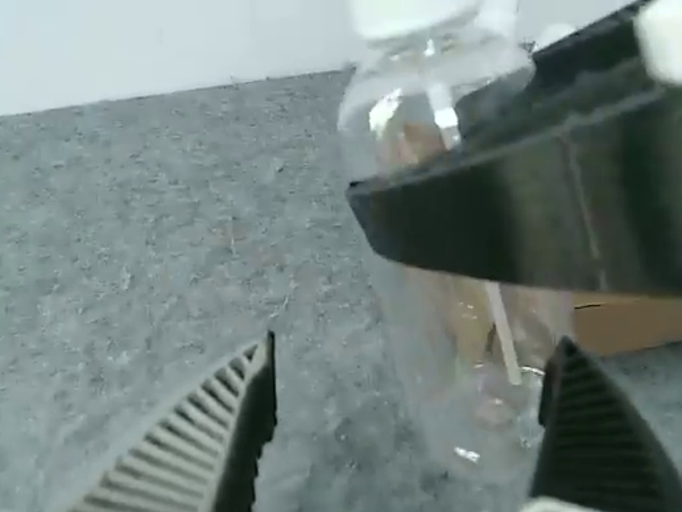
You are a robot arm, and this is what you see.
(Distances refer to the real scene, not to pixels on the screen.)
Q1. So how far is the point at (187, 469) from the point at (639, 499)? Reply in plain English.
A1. The distance of the point at (187, 469) from the point at (639, 499) is about 6.3 centimetres.

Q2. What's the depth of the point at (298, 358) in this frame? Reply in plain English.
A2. The distance from the camera to the point at (298, 358) is 26.9 centimetres.

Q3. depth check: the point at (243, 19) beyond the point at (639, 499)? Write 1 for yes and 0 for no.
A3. 1

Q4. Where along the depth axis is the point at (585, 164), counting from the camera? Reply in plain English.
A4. The range from the camera to the point at (585, 164) is 7.7 centimetres.

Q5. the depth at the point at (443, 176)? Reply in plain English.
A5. The distance from the camera to the point at (443, 176) is 9.4 centimetres.

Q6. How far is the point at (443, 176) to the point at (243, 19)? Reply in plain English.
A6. Straight-line distance, the point at (443, 176) to the point at (243, 19): 38.6 centimetres.

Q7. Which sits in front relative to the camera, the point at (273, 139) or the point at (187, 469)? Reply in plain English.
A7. Between the point at (187, 469) and the point at (273, 139), the nearer to the camera turns out to be the point at (187, 469).

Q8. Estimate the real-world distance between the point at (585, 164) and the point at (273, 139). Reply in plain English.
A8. The straight-line distance between the point at (585, 164) and the point at (273, 139) is 31.0 centimetres.

